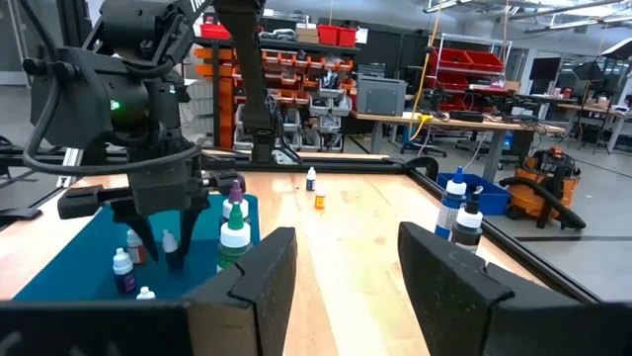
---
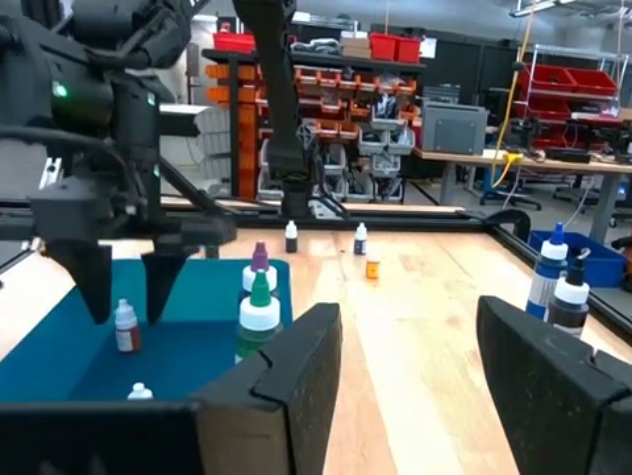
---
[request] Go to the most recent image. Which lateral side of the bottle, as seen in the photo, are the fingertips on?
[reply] right
